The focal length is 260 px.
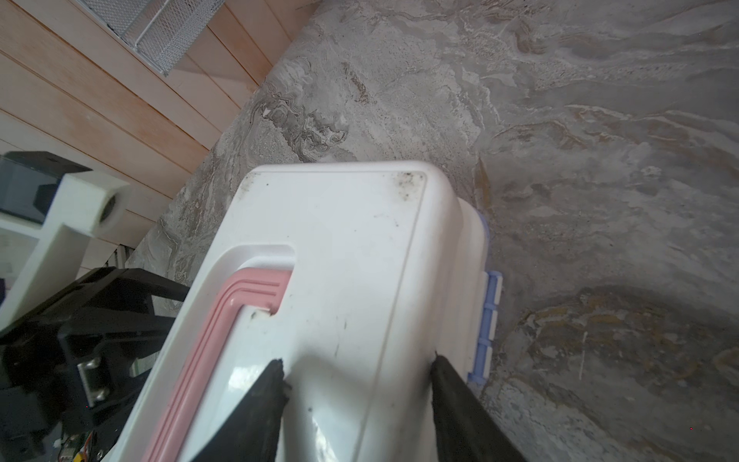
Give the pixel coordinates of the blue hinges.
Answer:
(490,320)

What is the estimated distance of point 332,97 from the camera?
392mm

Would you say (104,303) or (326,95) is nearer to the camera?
(104,303)

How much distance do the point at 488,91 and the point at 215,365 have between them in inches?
12.15

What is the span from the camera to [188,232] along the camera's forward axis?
446 millimetres

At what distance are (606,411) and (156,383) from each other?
0.779ft

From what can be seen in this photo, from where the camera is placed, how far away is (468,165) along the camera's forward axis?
235 mm

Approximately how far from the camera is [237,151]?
1.560 feet

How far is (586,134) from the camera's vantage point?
19.7cm

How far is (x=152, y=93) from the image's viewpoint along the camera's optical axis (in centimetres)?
50.7

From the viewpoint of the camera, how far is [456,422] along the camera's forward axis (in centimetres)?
6.9

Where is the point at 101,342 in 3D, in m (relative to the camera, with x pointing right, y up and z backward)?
(-0.143, -0.062, -0.147)

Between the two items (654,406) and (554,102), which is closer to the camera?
(654,406)

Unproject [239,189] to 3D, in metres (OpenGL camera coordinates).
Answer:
(-0.071, 0.022, -0.163)

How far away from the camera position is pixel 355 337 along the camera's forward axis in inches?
3.46

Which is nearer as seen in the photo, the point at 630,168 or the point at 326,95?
the point at 630,168

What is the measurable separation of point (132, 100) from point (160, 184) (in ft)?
0.54

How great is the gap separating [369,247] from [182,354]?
0.12 meters
